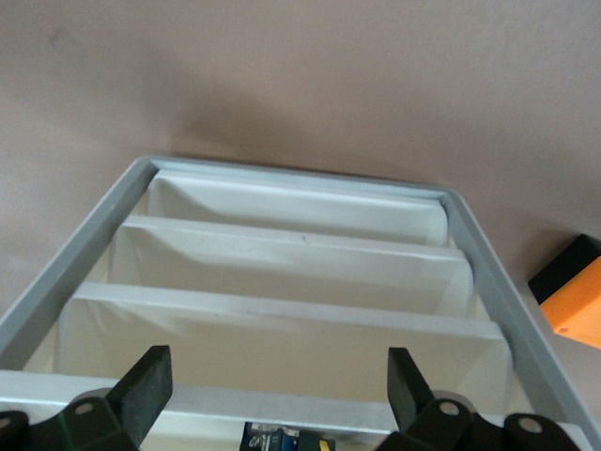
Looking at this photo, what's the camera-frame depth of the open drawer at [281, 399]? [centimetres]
16 centimetres
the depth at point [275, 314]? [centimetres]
21 centimetres
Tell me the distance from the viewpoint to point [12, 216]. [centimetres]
39 centimetres
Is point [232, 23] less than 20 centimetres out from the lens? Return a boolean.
false
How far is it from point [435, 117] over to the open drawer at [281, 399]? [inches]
9 inches
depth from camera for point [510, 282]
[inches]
9 inches
